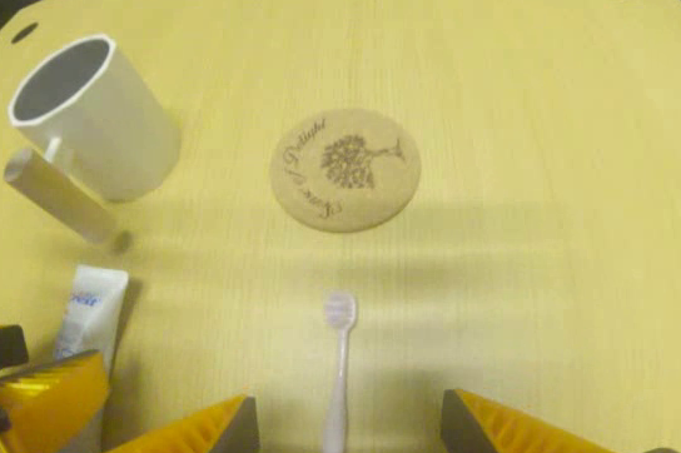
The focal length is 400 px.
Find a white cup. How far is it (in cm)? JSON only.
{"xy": [100, 129], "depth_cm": 17.7}
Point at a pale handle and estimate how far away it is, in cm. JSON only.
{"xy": [34, 177], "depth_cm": 13.4}
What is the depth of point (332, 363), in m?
0.193
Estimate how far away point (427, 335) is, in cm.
19.5
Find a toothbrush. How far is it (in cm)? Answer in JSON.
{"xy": [339, 302], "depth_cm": 20.5}
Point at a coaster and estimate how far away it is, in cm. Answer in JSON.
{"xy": [346, 160], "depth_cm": 23.9}
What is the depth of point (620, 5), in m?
0.304
